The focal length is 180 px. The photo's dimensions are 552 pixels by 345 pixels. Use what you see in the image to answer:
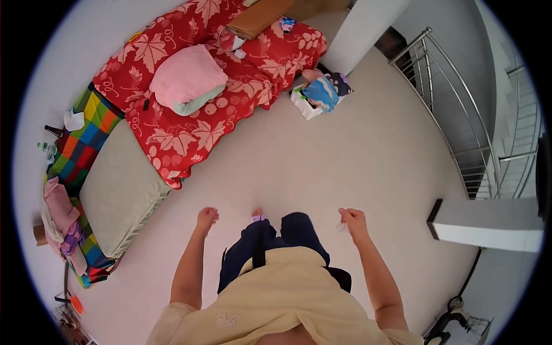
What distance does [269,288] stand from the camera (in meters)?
0.270

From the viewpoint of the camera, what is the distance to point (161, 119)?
34.78 inches

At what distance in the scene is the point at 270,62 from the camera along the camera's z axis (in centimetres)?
94.8

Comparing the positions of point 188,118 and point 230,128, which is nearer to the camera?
point 188,118

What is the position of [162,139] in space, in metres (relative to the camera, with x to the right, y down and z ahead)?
(-0.726, -0.237, 0.884)

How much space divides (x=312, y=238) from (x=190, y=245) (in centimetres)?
52.4

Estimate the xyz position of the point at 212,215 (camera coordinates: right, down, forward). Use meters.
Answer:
(-0.233, 0.127, 0.561)

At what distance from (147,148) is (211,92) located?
53.5 centimetres

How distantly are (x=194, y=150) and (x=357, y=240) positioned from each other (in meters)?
0.967

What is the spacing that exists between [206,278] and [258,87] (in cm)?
152.4

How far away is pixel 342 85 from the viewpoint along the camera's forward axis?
119.6 cm

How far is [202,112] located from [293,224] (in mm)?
821

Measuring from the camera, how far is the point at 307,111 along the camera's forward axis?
133.3cm

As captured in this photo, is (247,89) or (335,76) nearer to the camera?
(247,89)

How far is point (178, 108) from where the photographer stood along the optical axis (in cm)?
76.9

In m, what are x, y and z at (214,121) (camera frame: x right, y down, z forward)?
(-0.388, -0.334, 0.947)

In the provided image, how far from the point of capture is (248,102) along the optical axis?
105.5 centimetres

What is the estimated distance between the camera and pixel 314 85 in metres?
1.169

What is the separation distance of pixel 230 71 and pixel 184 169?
28.11 inches

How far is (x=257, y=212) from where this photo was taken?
1.321 meters
